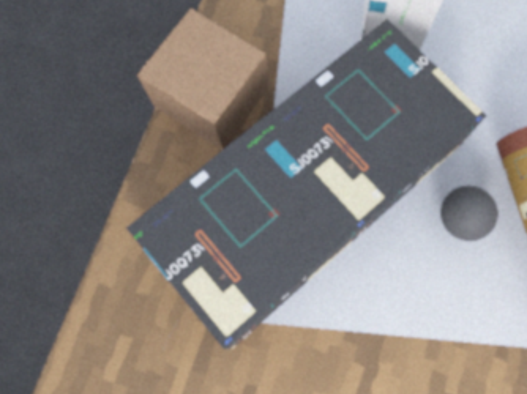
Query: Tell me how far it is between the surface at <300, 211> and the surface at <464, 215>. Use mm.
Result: 124
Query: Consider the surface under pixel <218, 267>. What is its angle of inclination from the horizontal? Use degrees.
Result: 0
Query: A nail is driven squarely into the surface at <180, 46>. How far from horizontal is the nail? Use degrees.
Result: 90
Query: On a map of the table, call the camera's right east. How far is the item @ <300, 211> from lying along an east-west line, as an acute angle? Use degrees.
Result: 40
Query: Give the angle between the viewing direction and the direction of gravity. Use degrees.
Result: 14
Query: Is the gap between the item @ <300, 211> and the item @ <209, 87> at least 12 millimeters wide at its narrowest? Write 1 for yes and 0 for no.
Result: 1
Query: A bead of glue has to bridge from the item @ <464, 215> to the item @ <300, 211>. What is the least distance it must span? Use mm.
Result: 22
